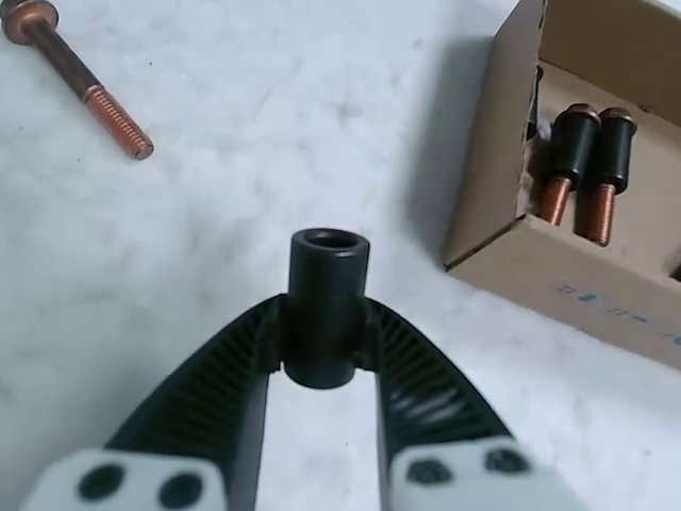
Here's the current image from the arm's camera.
the black sleeve measured width = 0.02 m.
the black sleeve longest dimension = 0.04 m.
est. distance the cardboard box at x=485, y=160 to the black sleeve at x=328, y=280 = 0.11 m.
nearest pick (the black sleeve, the cardboard box) = The black sleeve.
